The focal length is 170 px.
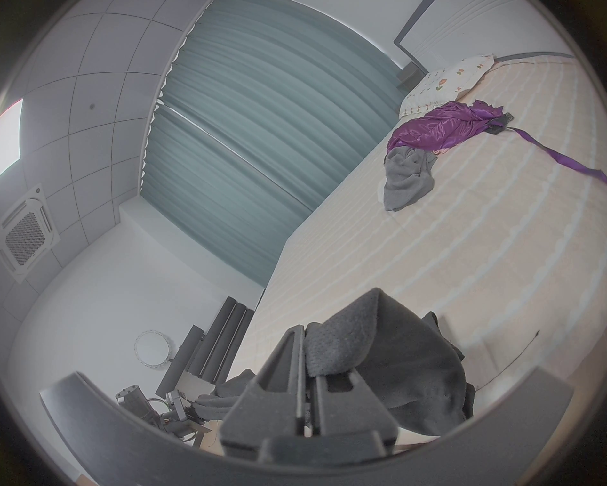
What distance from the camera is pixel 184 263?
215.8 centimetres

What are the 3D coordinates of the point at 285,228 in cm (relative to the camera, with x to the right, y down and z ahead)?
(-21.9, -18.5, 205.7)

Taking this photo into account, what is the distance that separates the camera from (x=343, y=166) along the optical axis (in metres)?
1.549

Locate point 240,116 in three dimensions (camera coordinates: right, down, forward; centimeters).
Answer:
(-64.4, -129.8, 137.8)

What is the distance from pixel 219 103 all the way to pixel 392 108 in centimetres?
173.3

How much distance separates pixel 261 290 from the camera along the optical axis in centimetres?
273.2

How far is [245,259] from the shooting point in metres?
2.484

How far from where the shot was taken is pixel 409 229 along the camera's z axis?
0.365 metres

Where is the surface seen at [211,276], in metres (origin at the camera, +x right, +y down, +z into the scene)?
(-1.424, 0.517, 2.337)

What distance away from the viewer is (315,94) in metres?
1.198

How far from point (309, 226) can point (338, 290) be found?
882mm

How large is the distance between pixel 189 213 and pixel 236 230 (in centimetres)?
83.2

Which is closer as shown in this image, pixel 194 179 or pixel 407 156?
pixel 407 156

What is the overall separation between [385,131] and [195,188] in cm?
233.2

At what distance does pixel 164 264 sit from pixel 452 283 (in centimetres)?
311.8

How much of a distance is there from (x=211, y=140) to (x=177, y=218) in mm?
1450

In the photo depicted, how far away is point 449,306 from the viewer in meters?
0.192

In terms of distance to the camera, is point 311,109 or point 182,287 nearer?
point 311,109

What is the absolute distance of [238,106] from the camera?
1324 millimetres

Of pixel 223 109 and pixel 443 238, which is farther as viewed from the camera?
pixel 223 109

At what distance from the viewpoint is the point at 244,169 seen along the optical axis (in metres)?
1.707

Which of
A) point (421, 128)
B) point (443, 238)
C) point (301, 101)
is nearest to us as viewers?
point (443, 238)

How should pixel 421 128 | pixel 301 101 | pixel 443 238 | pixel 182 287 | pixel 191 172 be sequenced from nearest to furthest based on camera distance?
pixel 443 238, pixel 421 128, pixel 301 101, pixel 191 172, pixel 182 287
